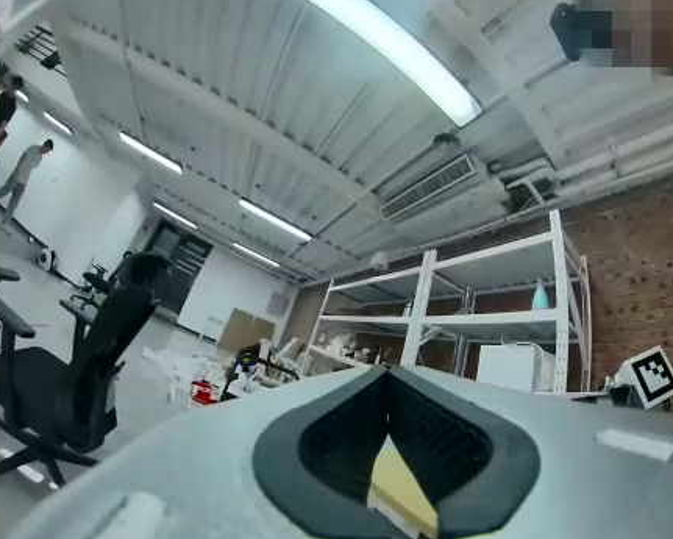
Q: How much distance separates the camera from the spot at pixel 258,328, in metres? Leave out the unit.
A: 6.18
Q: Which sits further from the lens, the spot at pixel 186,303 or the spot at pixel 414,71?
A: spot at pixel 186,303
Q: Which is closer to the camera if you compare the spot at pixel 395,175 and the spot at pixel 235,196?
A: spot at pixel 395,175
Q: Let me check the distance from the spot at pixel 258,328 to the spot at pixel 235,196. Give it in metres. Leave out the unit.
A: 3.55
Q: The spot at pixel 238,239 nearer to the lens than the spot at pixel 486,269? Return a boolean.
A: false
Q: Can you measure the spot at pixel 238,239 to the spot at pixel 395,175, in metres? Leave out the unit.
A: 4.45
Q: How long would a straight line from the spot at pixel 186,303 to the spot at pixel 486,269 be, in metres? Leave out the unit.
A: 6.44
